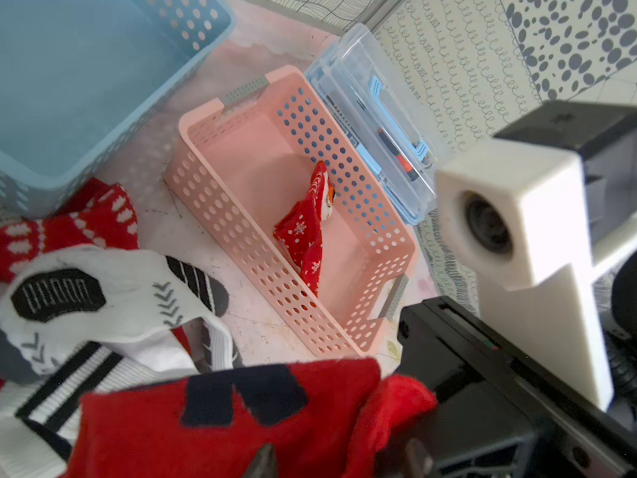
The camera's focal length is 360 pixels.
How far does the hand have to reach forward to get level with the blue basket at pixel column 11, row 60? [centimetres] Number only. 28.8
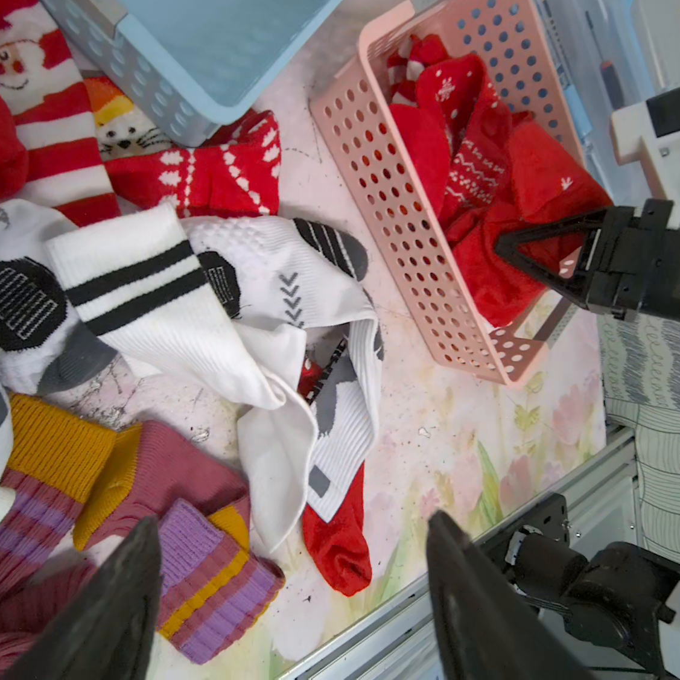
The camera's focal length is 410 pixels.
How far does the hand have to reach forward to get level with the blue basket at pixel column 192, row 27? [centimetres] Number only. 27.5
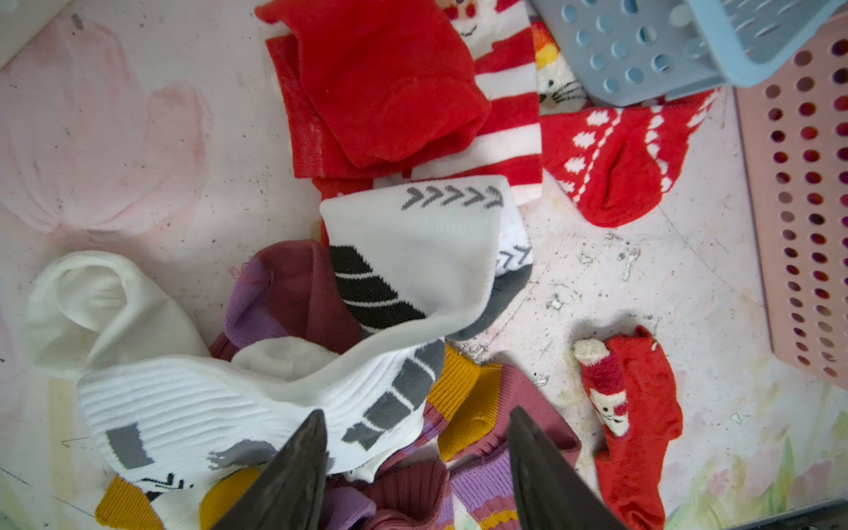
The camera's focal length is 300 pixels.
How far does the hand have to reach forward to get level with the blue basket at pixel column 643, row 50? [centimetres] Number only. 10.6
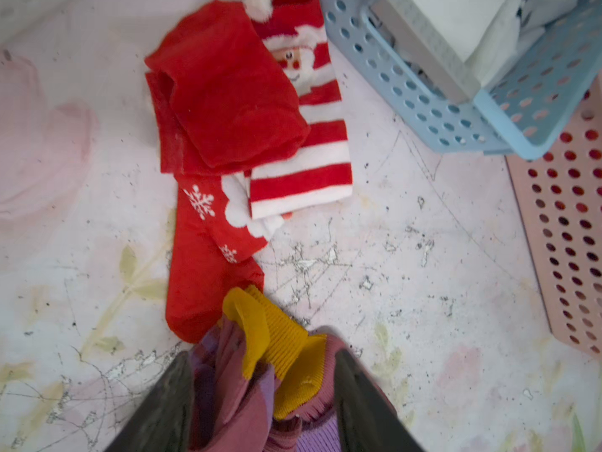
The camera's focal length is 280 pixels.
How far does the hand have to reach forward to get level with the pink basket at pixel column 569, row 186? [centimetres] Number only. 15.9
